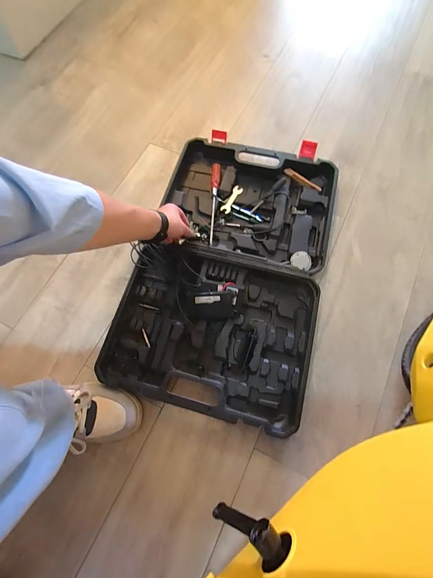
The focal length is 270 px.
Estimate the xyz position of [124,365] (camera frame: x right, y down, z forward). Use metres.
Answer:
(-0.197, 0.165, 0.584)

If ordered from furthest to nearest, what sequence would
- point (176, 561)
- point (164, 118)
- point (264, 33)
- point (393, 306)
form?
point (264, 33) > point (164, 118) > point (393, 306) > point (176, 561)

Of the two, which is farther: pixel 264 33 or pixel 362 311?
pixel 264 33

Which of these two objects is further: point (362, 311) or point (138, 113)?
point (138, 113)

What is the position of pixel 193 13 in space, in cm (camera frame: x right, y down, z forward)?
(-8.4, -98.9, 97.8)

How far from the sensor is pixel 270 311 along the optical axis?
2.015 feet

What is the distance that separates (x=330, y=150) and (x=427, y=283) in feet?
1.414

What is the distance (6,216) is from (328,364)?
58.6 centimetres

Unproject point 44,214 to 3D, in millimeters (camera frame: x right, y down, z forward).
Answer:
(-167, -72, 264)

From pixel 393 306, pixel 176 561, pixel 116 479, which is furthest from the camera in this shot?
pixel 393 306

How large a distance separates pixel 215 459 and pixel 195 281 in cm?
36.2

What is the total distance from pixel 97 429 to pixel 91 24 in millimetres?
1296

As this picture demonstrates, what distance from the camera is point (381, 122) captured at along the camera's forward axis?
0.795 m

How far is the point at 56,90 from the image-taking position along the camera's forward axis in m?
0.877

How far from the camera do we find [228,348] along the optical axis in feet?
1.899

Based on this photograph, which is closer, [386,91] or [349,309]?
[349,309]

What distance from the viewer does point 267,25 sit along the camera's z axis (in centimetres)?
92.7

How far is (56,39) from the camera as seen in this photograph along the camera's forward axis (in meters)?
0.932

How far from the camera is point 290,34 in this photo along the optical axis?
912 mm

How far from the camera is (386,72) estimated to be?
0.871m

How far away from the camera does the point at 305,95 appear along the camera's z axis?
850 mm

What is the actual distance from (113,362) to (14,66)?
3.607 feet

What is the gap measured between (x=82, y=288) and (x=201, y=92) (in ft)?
2.362
